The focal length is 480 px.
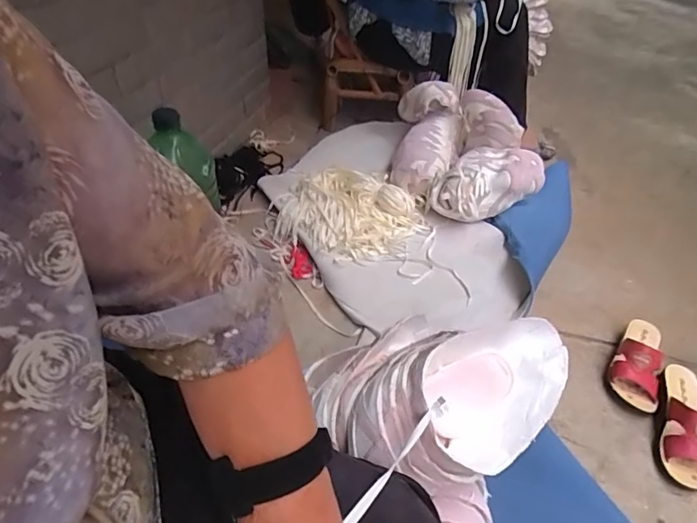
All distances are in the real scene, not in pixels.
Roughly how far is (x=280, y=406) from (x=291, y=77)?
5.389 ft

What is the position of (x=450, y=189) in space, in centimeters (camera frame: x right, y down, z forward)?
(24.8, -17.3, 116.5)

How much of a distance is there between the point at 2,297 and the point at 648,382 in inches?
38.61

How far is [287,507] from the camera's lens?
0.911ft

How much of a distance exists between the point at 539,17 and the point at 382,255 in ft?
2.81

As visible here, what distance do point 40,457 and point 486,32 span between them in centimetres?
141.7

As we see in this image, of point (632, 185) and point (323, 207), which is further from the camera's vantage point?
point (632, 185)

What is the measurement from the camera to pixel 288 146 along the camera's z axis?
147.0 cm

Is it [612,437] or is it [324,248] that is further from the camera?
[324,248]

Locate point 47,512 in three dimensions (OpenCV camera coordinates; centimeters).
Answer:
(-12.9, 10.7, 20.6)

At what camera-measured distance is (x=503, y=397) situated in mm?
588

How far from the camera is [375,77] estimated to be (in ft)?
4.64

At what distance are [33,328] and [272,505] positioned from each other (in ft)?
0.53

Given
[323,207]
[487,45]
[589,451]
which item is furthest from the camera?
[487,45]

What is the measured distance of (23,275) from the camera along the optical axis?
18.9 cm

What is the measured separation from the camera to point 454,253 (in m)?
1.14

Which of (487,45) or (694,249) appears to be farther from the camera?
(487,45)

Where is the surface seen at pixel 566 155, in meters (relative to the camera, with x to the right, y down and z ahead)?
(0.696, -0.340, 1.537)

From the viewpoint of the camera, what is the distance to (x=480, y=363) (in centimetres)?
60.4

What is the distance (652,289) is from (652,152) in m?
0.79

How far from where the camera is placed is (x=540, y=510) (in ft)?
2.21

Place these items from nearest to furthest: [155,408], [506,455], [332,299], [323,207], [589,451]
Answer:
[155,408] → [506,455] → [589,451] → [332,299] → [323,207]

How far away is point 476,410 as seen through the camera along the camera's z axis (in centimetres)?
58.8
